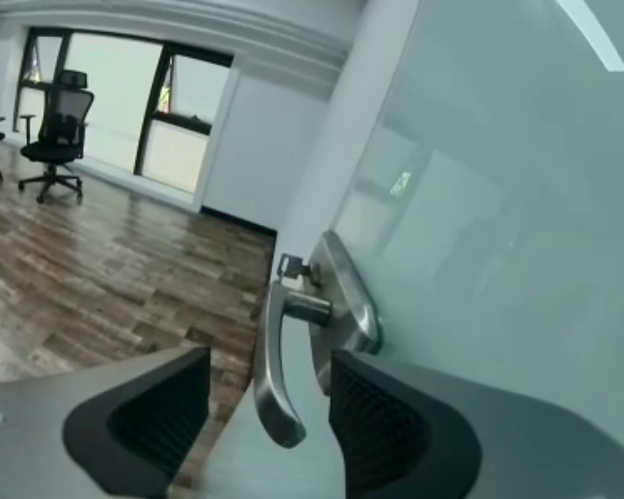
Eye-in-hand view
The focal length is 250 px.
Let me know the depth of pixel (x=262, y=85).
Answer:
The camera is 77.6 inches from pixel (x=262, y=85).
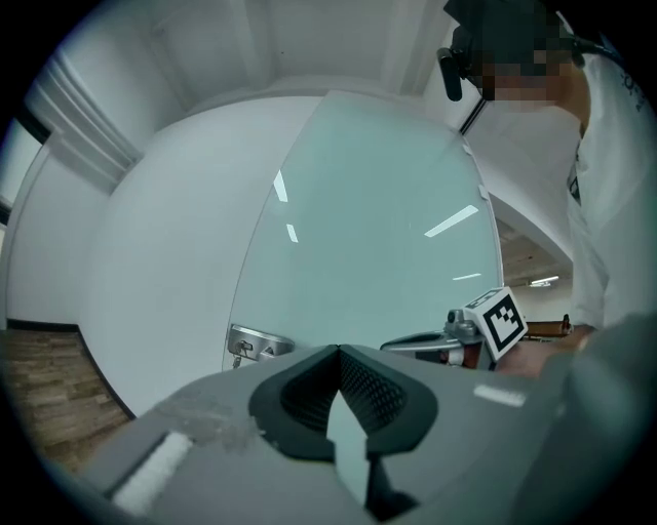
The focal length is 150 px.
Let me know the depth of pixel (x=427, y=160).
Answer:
The camera is 20.3 inches from pixel (x=427, y=160).
